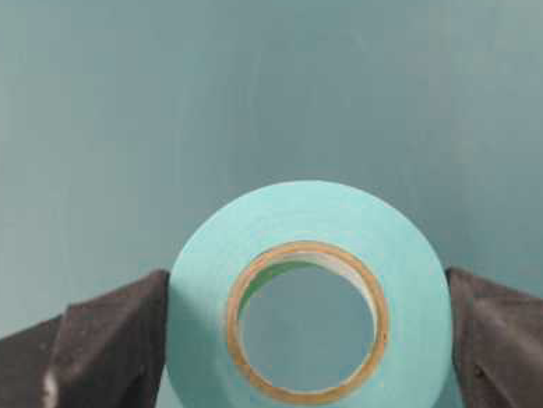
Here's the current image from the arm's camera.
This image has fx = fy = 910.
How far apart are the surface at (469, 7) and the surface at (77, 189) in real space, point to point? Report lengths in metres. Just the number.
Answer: 0.119
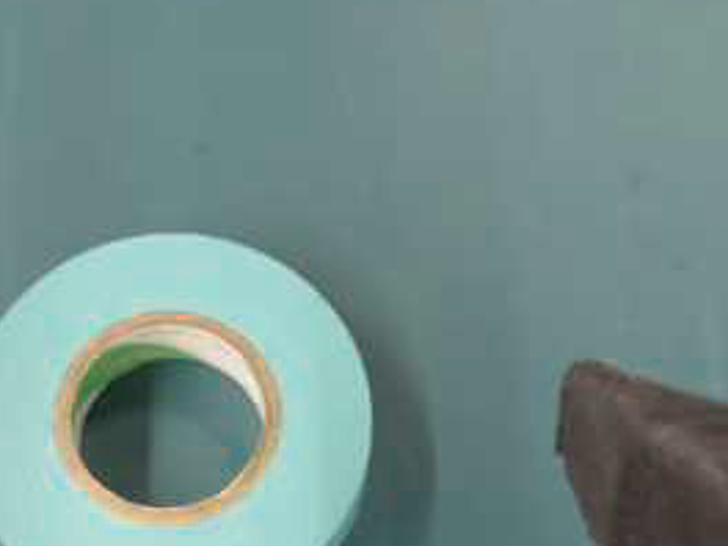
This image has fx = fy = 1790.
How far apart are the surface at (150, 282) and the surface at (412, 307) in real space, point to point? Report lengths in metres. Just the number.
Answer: 0.038
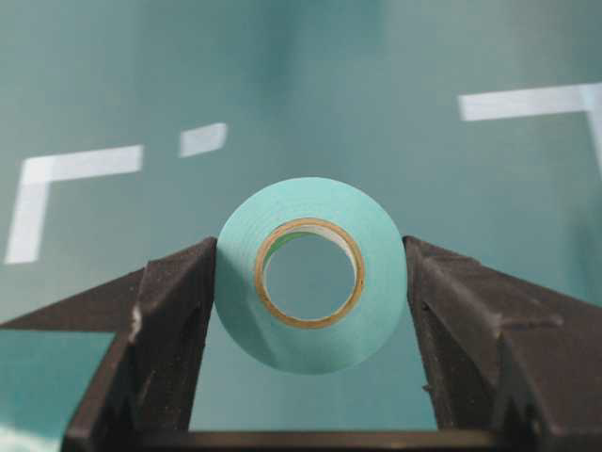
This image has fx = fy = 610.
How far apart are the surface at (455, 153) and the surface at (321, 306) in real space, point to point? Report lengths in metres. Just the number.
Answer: 0.116
